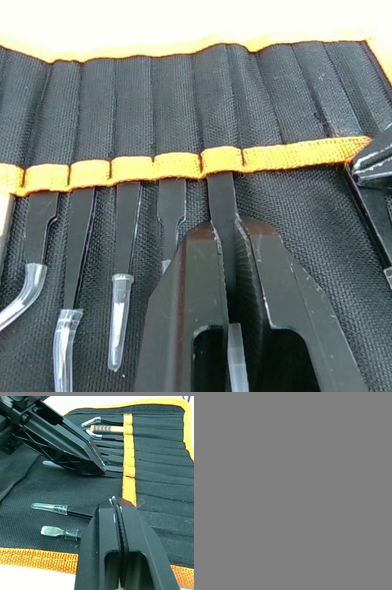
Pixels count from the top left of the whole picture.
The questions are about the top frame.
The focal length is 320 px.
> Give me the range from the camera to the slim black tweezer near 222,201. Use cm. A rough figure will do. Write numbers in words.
Ten centimetres.
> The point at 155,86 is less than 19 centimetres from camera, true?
Yes.
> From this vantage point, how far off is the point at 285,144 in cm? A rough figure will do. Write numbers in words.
Twelve centimetres.
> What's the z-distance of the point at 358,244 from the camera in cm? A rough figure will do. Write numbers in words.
Ten centimetres.
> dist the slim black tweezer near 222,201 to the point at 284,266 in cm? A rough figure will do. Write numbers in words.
Four centimetres.
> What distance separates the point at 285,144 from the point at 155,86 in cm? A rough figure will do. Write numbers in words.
Six centimetres.
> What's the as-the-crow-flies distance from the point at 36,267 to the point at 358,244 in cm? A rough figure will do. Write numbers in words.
Ten centimetres.
